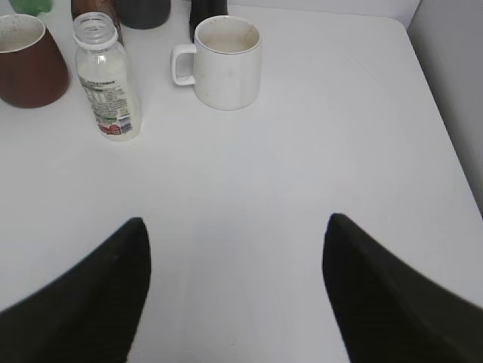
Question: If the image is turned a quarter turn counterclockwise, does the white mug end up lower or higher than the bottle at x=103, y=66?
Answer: Higher

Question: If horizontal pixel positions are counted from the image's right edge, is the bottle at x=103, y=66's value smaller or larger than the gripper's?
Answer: Larger

